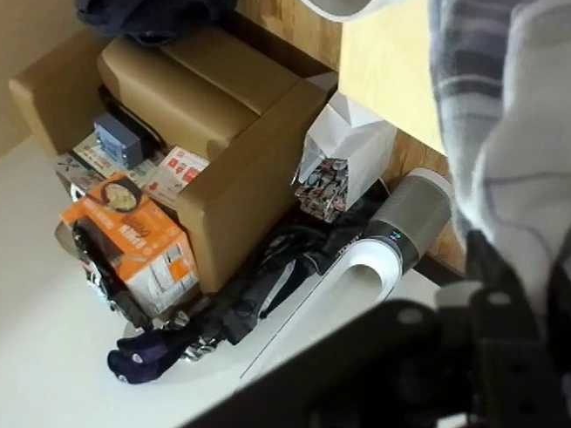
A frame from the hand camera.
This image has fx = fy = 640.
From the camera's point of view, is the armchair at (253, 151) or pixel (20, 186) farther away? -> pixel (20, 186)
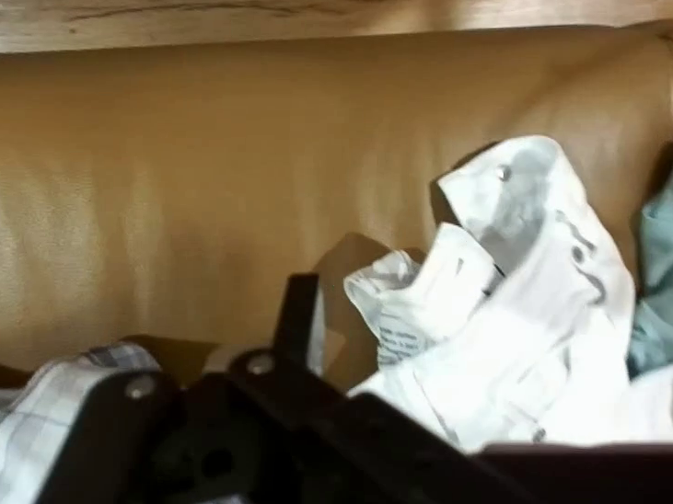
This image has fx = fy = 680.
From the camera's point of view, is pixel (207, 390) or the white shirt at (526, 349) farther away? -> the white shirt at (526, 349)
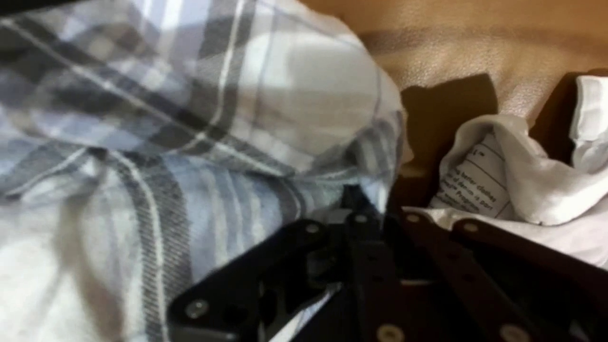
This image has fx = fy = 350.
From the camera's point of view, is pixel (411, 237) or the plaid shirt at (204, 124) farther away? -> the plaid shirt at (204, 124)
